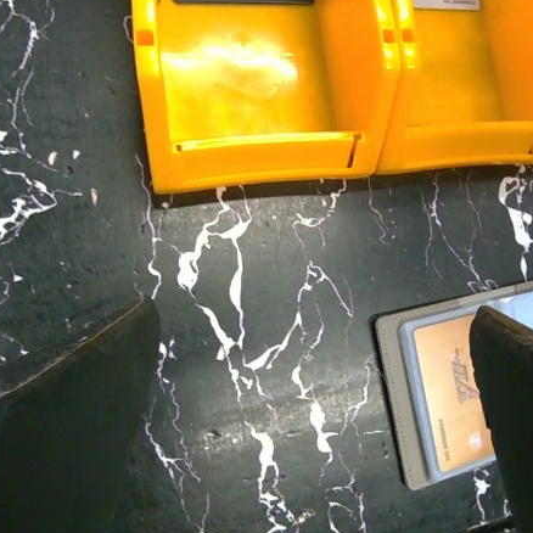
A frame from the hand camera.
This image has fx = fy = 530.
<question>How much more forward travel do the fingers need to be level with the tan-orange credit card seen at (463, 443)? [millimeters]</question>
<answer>30 millimeters</answer>
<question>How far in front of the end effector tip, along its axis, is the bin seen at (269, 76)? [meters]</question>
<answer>0.197 meters</answer>
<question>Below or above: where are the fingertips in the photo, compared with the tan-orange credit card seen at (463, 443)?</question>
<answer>Above</answer>
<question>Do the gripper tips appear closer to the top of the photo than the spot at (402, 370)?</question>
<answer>Yes</answer>
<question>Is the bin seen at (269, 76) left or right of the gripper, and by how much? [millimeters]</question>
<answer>27 millimeters to the left</answer>
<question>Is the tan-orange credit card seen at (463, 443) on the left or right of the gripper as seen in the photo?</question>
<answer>Right</answer>
